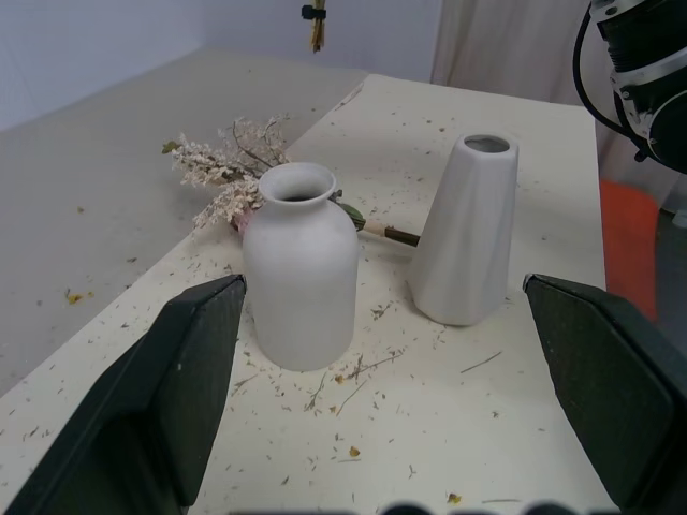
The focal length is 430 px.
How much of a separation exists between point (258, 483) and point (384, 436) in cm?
8.0

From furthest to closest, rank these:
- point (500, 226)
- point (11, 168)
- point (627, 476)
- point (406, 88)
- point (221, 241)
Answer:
1. point (406, 88)
2. point (11, 168)
3. point (221, 241)
4. point (500, 226)
5. point (627, 476)

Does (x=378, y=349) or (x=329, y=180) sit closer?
(x=329, y=180)

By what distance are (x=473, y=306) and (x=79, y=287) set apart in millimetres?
318

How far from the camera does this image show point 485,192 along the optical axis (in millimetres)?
266

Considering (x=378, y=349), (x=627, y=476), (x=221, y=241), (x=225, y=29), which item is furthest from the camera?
(x=225, y=29)

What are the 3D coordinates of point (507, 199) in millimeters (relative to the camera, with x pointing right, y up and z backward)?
(104, 40, -271)

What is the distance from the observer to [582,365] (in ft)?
0.26

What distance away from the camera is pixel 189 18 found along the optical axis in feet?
2.63

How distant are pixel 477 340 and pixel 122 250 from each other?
31.8cm

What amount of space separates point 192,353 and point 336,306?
19.8 cm

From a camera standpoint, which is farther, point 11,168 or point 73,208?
point 11,168

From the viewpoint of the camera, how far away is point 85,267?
1.204 feet

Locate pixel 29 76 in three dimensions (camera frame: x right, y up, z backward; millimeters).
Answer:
(-435, 256, -575)

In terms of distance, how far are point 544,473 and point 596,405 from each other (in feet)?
0.69

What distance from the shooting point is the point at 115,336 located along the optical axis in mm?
313

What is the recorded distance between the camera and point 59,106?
625 millimetres

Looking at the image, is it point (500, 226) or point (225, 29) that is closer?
point (500, 226)

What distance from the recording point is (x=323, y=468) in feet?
0.81

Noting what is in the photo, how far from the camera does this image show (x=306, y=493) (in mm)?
236

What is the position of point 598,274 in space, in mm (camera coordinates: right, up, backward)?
(230, -12, -381)

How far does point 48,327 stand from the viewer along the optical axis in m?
0.32

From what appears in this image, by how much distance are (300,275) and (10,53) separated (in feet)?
1.93
